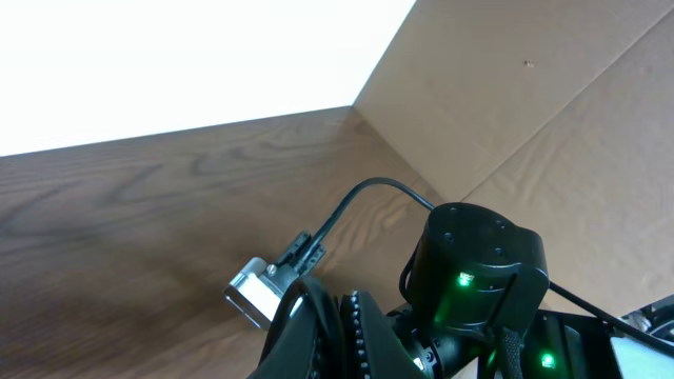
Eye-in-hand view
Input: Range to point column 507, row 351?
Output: ~194 mm
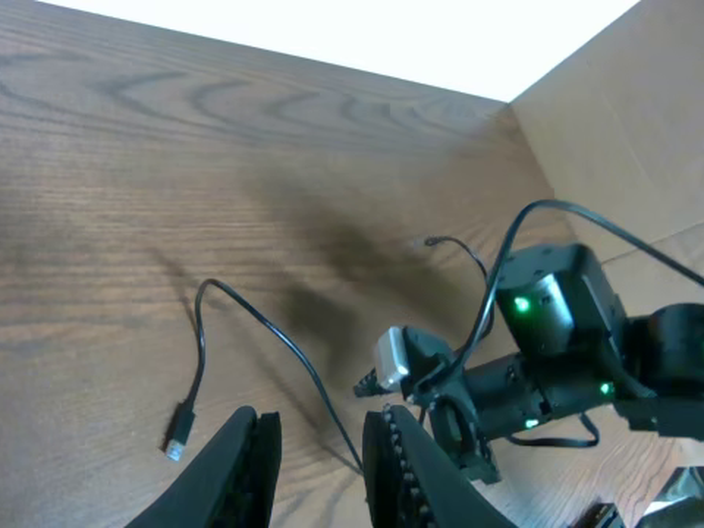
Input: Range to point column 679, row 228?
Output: ~900 mm
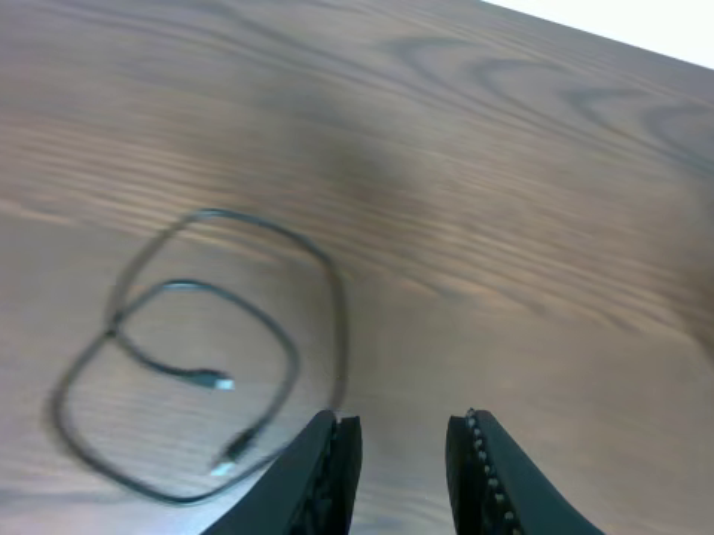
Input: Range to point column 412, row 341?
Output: ~404 mm
